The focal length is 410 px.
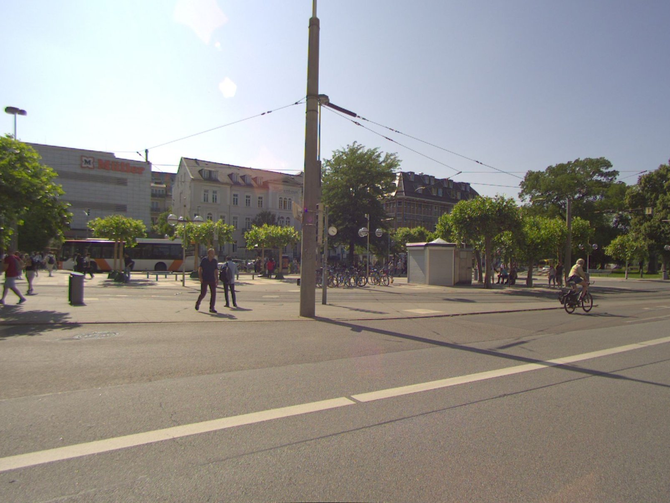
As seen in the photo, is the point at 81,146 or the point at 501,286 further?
the point at 81,146

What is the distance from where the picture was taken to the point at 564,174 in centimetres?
7470

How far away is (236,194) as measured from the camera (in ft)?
237

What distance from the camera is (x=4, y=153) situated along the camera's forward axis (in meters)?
11.8

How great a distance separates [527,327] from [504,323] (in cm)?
87

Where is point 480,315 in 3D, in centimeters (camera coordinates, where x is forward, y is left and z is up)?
(1241, -438, -186)

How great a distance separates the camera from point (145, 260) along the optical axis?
3810 centimetres

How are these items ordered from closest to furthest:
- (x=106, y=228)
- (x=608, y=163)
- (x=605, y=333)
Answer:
(x=605, y=333), (x=106, y=228), (x=608, y=163)

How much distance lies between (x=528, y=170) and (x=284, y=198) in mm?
47195

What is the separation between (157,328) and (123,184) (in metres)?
58.7

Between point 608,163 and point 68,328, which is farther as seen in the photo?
point 608,163

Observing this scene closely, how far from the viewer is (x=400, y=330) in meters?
9.27

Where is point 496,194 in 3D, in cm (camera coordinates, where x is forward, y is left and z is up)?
(2533, -984, 334)

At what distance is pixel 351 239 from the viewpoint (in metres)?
48.6

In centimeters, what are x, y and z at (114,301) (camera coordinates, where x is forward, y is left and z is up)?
(1421, 766, -165)

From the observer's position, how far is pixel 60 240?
41.8 ft

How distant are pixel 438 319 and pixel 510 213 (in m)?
16.1

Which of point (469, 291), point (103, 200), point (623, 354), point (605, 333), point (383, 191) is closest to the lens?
point (623, 354)

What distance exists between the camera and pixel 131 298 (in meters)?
15.2

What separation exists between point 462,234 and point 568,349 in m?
18.0

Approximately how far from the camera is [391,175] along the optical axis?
48.5 metres

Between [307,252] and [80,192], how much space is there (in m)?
57.3

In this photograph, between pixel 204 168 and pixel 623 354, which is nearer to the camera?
pixel 623 354
